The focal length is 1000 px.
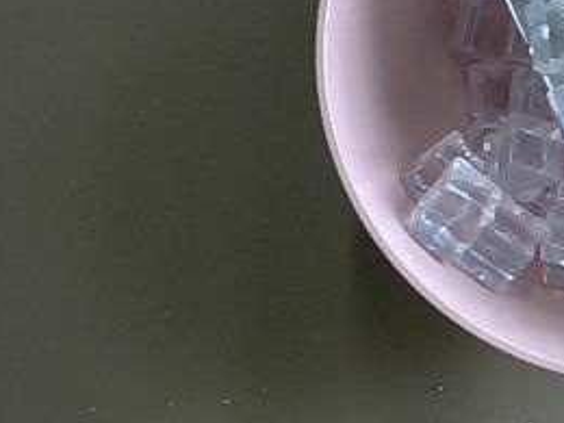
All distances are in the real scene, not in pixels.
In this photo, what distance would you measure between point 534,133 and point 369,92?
0.06 m

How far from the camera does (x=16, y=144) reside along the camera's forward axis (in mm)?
439

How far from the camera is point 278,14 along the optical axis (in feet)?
1.35

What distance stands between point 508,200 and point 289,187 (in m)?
0.11

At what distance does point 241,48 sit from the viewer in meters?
0.42

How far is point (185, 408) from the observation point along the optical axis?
0.42m

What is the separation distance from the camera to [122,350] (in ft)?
1.39

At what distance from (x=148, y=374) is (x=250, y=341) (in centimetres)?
4.4

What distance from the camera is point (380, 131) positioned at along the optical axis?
13.21 inches

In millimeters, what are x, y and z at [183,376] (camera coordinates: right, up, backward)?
(-39, -66, -417)

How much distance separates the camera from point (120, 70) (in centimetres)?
42.9

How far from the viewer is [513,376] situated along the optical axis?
0.38m

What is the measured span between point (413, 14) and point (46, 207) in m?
0.18

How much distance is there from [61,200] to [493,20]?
7.61 inches

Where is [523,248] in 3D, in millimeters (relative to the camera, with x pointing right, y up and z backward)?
(80, -12, -328)

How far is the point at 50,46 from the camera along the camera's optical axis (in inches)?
17.20

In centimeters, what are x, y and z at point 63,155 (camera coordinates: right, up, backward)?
(-8.8, 2.3, -43.4)
